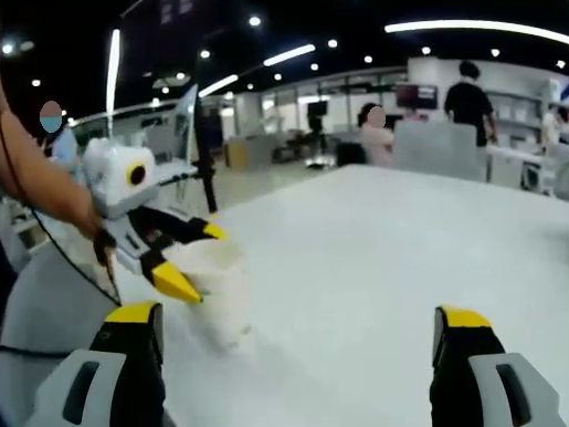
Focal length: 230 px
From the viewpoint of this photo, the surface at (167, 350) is 0.8 ft away.
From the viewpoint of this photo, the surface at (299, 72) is 16.9 ft away.
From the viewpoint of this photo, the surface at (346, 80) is 16.3 ft away.
